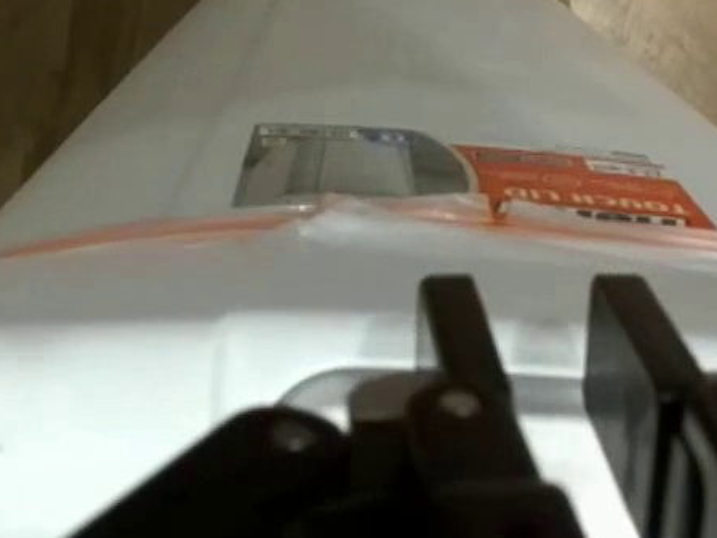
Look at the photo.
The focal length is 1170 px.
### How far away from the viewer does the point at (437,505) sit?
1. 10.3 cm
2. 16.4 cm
1

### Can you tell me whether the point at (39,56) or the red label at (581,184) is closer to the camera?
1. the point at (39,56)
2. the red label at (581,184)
2

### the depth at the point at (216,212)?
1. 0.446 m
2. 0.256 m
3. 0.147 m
2

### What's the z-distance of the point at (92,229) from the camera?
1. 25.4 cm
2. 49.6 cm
1

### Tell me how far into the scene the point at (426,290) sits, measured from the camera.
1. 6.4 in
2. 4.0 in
1

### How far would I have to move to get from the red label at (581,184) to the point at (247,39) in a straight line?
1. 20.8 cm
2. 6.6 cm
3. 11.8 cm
1

